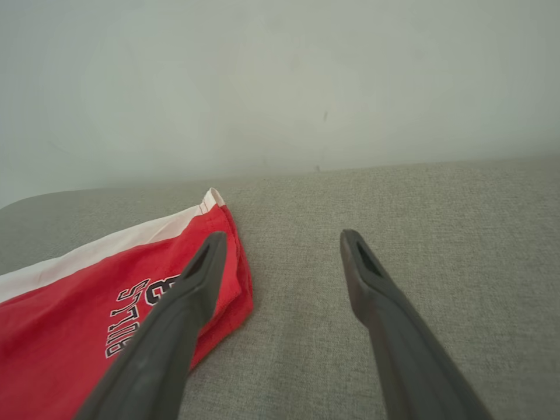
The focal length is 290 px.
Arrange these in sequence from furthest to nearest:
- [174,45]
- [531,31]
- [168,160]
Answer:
[168,160] > [174,45] > [531,31]

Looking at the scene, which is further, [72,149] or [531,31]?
[72,149]

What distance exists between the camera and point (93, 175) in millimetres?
601

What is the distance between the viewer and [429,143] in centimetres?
37.0

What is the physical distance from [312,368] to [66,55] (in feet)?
1.716

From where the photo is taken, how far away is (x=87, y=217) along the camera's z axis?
341 millimetres

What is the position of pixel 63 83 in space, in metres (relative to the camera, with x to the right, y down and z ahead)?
(-0.342, -0.200, 0.452)

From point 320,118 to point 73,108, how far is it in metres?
0.418

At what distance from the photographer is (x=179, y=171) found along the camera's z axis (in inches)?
20.72

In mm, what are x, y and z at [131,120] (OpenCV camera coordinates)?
(-240, -146, 470)

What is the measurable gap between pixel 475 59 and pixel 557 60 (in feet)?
0.266

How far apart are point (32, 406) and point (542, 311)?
0.918 ft

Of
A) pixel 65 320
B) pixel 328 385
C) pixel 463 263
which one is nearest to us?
pixel 328 385

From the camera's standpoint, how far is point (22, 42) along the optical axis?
1.367ft

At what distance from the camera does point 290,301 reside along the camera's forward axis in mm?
182

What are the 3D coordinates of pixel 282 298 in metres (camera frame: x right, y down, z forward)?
(0.002, 0.057, 0.185)

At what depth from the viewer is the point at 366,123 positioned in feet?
1.227

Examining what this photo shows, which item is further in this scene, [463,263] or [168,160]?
[168,160]

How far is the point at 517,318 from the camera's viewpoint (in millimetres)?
139

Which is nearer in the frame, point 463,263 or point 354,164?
point 463,263

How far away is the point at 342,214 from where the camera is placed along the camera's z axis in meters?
0.228

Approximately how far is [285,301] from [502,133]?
347 mm

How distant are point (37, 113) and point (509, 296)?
2.316ft
